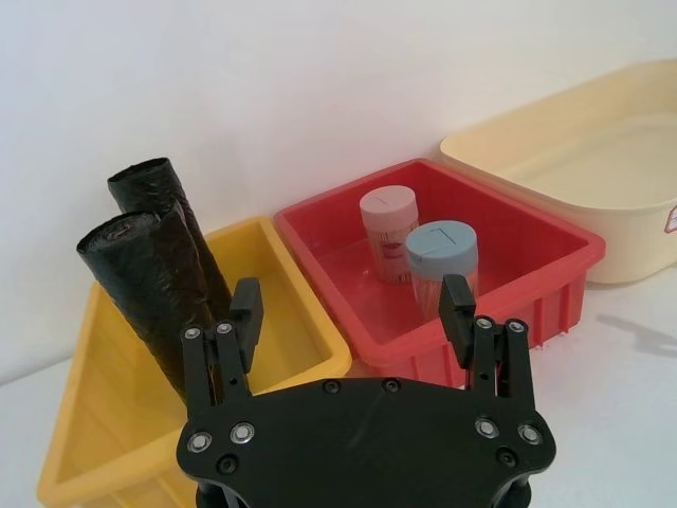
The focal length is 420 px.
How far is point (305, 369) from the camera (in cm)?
33.1
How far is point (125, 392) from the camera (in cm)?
33.9
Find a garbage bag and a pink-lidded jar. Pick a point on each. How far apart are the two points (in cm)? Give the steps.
Garbage bag: at (140, 254), depth ≈ 22.1 cm
Pink-lidded jar: at (388, 209), depth ≈ 35.6 cm
Offset in the image plane ≈ 15.4 cm
Depth offset = 35.6 - 22.1 = 13.5 cm
Total distance = √(offset in the image plane² + depth offset²) = √(15.4² + 13.5²) = 20.5 cm
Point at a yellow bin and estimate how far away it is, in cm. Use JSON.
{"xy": [121, 420], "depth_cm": 30.9}
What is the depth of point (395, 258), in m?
0.377
